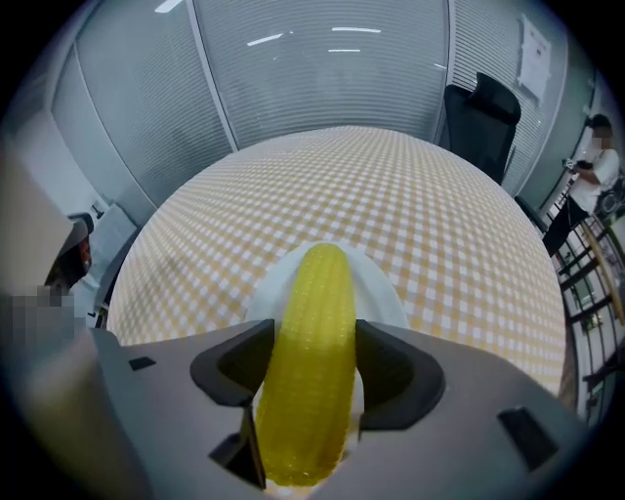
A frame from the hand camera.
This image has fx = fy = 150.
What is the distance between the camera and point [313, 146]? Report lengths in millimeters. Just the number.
371

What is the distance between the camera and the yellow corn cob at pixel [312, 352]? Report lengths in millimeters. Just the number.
75

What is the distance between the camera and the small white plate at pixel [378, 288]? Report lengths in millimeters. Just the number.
115

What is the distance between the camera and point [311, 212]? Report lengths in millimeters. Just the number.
196

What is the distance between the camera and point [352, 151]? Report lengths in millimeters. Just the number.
321

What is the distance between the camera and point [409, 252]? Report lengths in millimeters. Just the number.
142

